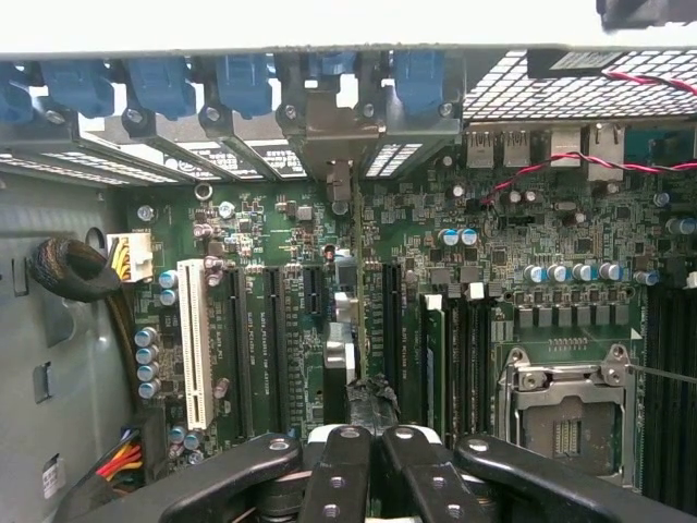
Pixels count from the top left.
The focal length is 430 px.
**Tell me the distance from the viewpoint to the spot at pixel <272, 320>. A rough figure will do.**
22 centimetres

**Do you think the spot at pixel <684, 194> or the spot at pixel <234, 500> is closer to the camera?**
the spot at pixel <234, 500>

**How far does the spot at pixel <463, 25> lie from the point of view of this shot? A rough figure will do.**
7 centimetres

**Would you say the spot at pixel <298, 260> or the spot at pixel <190, 51> is farther from the camera?**
the spot at pixel <298, 260>

**how far between the spot at pixel <234, 500> and the spot at pixel <190, 51>
A rough figure will do.**
9 centimetres

